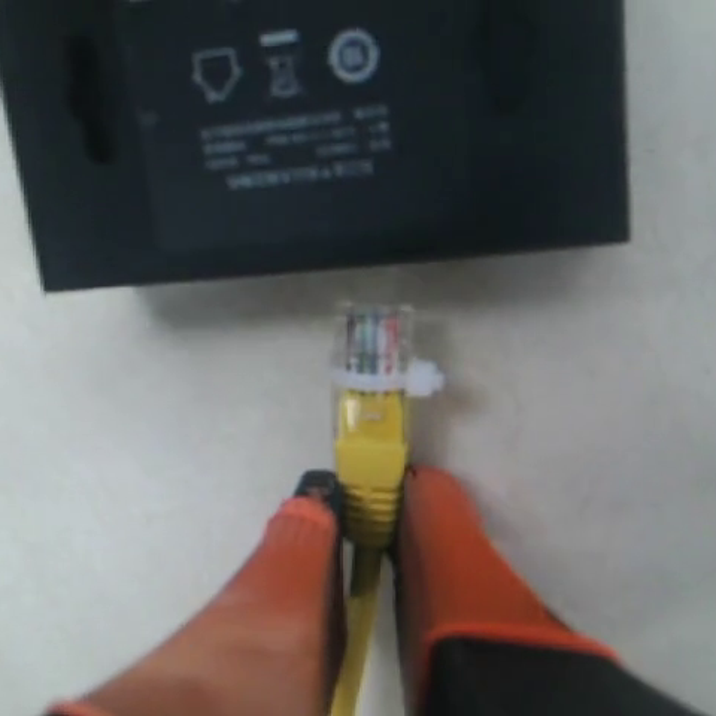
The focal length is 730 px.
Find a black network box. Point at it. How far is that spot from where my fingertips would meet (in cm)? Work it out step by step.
Where the fingertips would meet: at (375, 522), depth ~ 12.0 cm
Black network box: at (306, 129), depth ~ 9.6 cm
Ahead = object depth - fingertip depth = 9.6 - 12.0 = -2.4 cm
Right of the fingertips ~ -0.9 cm
Down from the fingertips ~ -5.8 cm
Straight-line distance = sqrt(ahead**2 + right**2 + down**2) = sqrt((-2.4)**2 + (-0.9)**2 + (-5.8)**2) = 6.3 cm
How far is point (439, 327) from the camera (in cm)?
12.3
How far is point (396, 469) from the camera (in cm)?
11.1
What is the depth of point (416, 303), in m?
0.12
